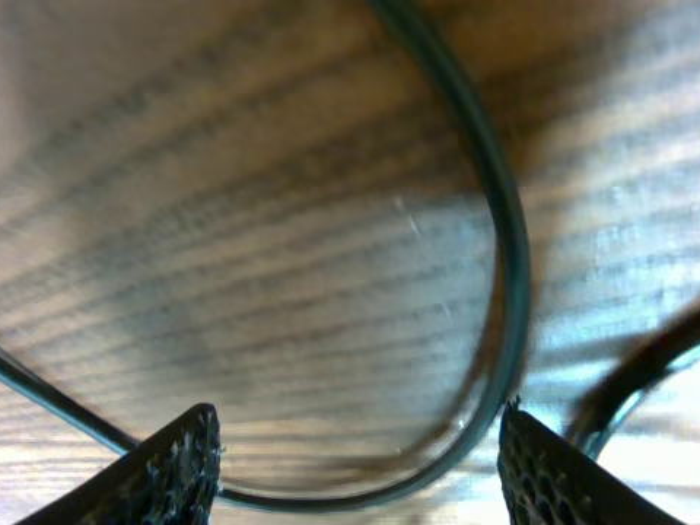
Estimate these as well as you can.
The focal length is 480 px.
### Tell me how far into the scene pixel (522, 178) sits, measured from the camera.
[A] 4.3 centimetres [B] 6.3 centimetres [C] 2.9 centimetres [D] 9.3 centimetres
B

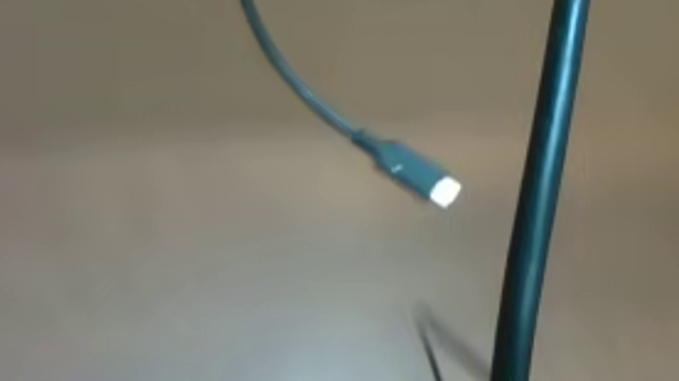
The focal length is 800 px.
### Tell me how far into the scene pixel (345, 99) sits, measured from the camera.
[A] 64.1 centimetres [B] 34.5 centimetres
A

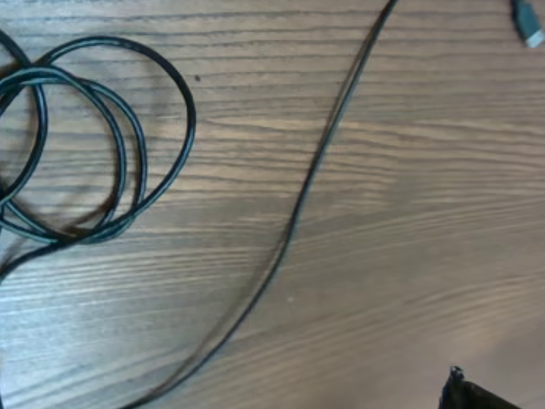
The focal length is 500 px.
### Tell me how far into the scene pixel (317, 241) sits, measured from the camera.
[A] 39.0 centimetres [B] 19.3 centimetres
A

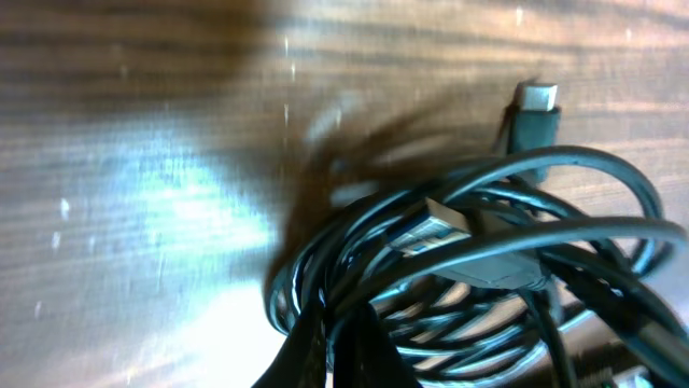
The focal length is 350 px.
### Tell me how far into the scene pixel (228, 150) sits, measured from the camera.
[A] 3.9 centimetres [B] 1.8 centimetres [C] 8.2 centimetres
C

